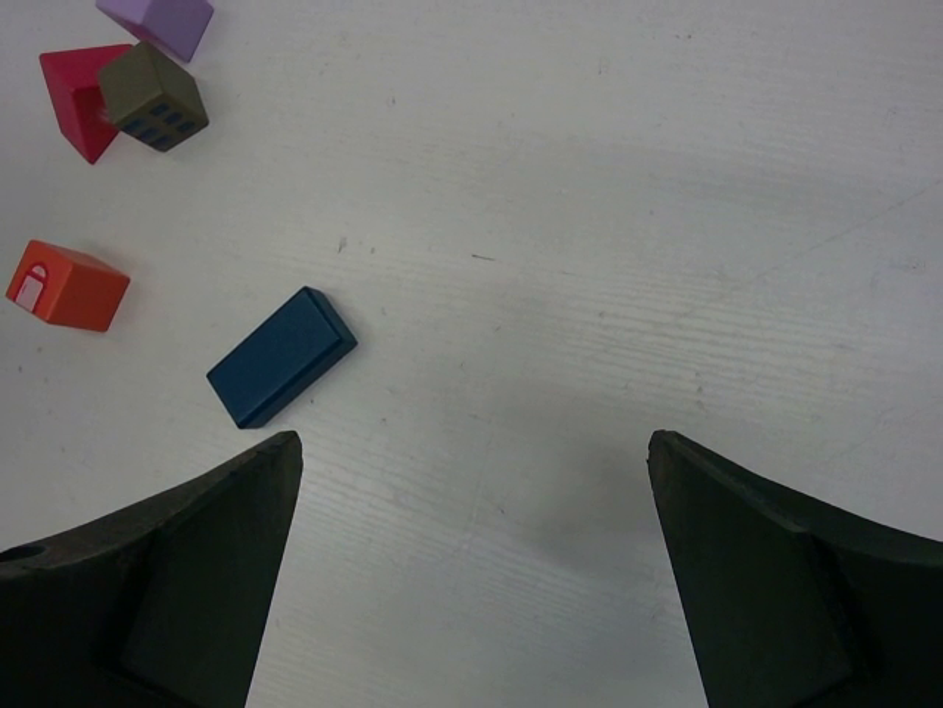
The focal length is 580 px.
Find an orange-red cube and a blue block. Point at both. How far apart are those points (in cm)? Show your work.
Orange-red cube: at (61, 283), depth: about 24.6 cm
Blue block: at (305, 338), depth: about 22.9 cm
Offset in the image plane: about 11.4 cm
Depth offset = 24.6 - 22.9 = 1.7 cm
Straight-line distance = sqrt(offset in the image plane^2 + depth offset^2) = sqrt(11.4^2 + 1.7^2) = 11.5 cm
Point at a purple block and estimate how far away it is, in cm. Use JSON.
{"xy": [184, 28], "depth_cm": 26.5}
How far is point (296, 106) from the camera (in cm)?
25.7
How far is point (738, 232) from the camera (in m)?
0.203
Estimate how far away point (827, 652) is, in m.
0.074
